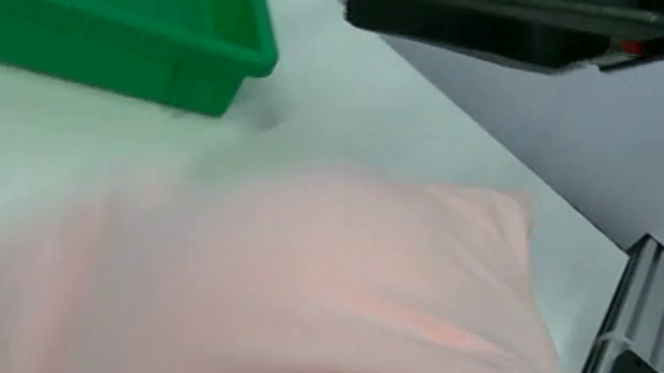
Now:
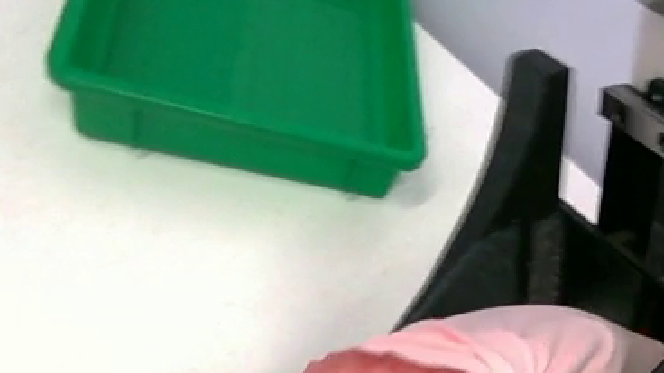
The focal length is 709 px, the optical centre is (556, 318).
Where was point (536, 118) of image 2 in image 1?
moved
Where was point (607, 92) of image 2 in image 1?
out of view
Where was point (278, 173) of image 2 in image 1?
[69, 74]
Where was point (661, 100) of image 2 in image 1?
moved
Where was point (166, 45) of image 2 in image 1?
out of view
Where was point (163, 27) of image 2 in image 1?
out of view
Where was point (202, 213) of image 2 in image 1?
out of view
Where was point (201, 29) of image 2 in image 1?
out of view
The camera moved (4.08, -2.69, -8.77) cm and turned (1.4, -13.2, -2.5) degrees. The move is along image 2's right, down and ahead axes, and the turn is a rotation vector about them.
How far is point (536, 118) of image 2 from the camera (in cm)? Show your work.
Same point in image 1: it moved, so can't triangulate
Depth: about 20.8 cm
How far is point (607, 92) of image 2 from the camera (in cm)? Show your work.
Same point in image 1: out of view, so can't triangulate
Depth: about 21.1 cm
